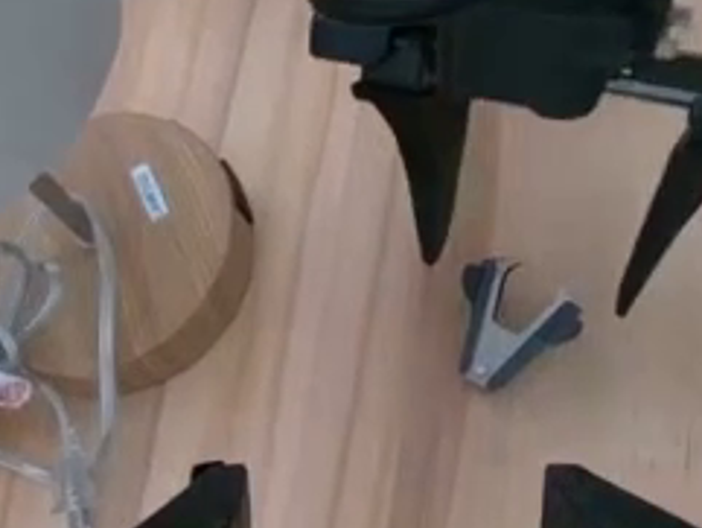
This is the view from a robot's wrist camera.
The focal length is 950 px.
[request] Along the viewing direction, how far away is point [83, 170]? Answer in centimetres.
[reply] ~47.1cm
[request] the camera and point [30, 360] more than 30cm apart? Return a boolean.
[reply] True
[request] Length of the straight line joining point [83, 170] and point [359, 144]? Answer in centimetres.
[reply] ~13.9cm
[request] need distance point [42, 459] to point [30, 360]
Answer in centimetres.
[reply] ~4.9cm
